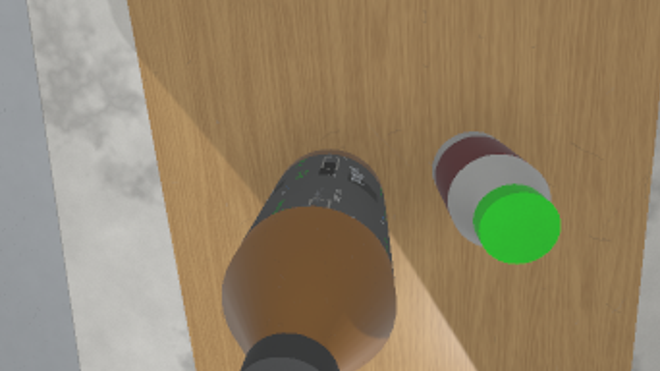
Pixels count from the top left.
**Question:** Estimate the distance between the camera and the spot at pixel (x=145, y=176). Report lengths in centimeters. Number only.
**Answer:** 34.1

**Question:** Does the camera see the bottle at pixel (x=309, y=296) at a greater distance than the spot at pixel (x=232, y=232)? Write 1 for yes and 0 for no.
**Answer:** 0

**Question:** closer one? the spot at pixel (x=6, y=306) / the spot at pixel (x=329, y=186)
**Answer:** spot at pixel (x=329, y=186)

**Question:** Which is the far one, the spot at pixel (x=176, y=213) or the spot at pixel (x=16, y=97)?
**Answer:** spot at pixel (x=16, y=97)

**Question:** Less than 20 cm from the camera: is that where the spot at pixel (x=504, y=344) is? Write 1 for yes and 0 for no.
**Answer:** 0

